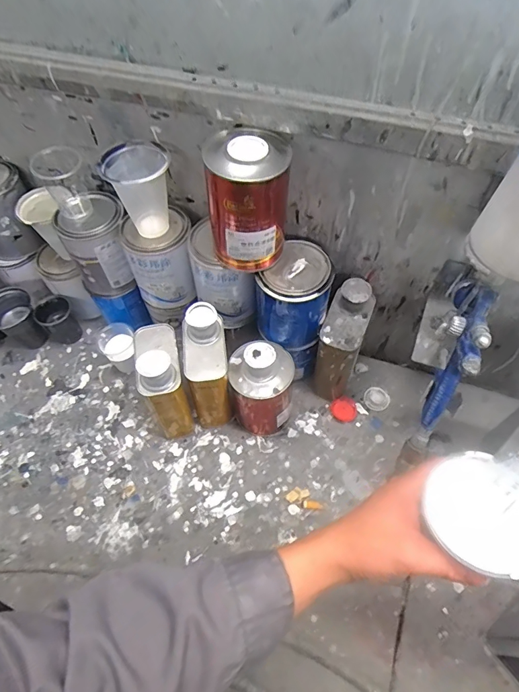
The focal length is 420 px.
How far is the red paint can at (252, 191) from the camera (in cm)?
52.2
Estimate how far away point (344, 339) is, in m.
0.645
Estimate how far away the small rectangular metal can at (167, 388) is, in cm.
65.7
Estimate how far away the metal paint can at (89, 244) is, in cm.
68.7
